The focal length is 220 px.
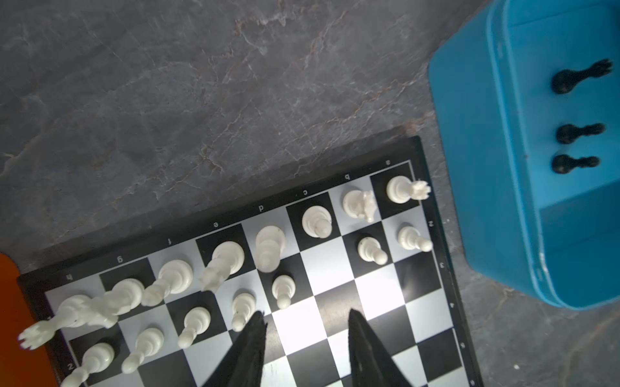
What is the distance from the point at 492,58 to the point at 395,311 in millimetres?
163

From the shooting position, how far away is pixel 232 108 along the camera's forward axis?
157mm

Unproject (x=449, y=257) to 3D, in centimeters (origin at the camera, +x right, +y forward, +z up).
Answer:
(10.8, 16.6, -4.4)

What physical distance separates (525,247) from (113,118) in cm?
27.8

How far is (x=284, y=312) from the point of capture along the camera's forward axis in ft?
0.498

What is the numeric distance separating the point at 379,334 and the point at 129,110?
0.233 meters

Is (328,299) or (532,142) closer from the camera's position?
(328,299)

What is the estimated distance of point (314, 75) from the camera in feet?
0.533

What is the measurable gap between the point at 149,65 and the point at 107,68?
2.7cm

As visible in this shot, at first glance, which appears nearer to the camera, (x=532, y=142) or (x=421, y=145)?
(x=421, y=145)

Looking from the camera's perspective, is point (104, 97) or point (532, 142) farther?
point (532, 142)

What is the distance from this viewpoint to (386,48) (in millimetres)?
167

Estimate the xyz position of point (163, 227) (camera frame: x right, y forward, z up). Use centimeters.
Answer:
(-10.4, 15.6, -2.1)

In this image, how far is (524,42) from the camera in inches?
6.96

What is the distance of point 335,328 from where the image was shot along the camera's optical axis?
0.157 meters

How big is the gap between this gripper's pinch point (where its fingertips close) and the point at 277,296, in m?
0.052

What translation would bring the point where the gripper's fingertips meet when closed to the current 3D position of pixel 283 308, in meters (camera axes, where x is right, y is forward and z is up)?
(-0.014, 0.038, -0.013)

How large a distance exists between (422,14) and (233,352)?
234 mm

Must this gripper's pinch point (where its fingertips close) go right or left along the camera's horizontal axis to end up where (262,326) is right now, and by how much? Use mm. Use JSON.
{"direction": "left", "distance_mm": 18}

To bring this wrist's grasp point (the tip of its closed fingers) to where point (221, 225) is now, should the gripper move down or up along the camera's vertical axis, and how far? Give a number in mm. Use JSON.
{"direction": "up", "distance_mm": 33}

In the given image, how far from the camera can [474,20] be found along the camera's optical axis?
0.134 metres

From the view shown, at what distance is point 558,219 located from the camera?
0.623ft

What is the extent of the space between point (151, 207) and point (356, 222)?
0.146m

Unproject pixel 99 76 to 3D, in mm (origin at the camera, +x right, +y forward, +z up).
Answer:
(-141, 147, 77)

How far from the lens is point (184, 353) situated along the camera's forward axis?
0.479 feet
